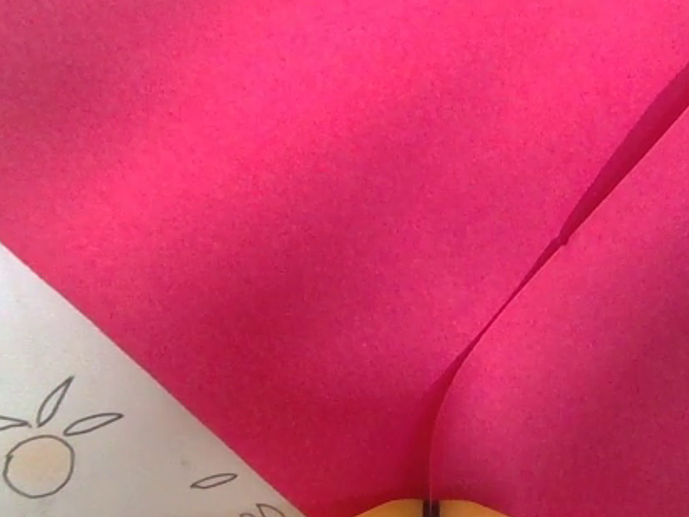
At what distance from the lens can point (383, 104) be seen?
0.087 metres

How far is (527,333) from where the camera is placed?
0.090m

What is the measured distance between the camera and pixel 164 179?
8.4 centimetres

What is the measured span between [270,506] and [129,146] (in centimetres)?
5.1

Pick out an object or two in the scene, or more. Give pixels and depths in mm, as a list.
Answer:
- flowered tablecloth [12, 377]: 85 mm

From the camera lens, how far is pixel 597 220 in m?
0.091

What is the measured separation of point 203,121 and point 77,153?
0.015 meters

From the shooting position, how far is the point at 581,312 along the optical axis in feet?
0.298

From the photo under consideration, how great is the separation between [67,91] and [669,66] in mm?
81

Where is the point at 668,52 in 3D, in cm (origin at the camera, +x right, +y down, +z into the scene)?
(4.7, -3.0, 9.1)

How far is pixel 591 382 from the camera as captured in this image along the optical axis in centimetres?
9.2

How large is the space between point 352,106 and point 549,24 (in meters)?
0.030

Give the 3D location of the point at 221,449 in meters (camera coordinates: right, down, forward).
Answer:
(-0.016, 0.026, 0.088)

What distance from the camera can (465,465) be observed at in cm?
9.1

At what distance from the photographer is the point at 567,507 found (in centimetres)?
9.3
